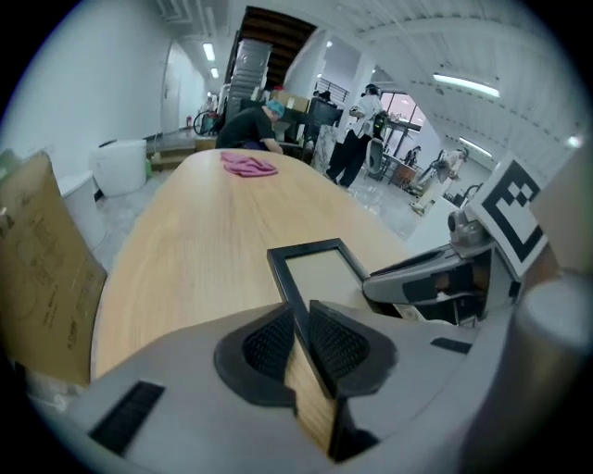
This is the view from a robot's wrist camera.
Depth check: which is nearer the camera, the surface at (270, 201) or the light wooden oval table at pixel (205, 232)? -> light wooden oval table at pixel (205, 232)
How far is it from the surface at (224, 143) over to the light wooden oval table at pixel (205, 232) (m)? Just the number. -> 1.341
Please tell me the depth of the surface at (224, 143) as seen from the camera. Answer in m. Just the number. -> 1.064
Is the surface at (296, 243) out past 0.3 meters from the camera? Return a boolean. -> False
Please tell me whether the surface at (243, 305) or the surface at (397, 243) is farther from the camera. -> surface at (397, 243)
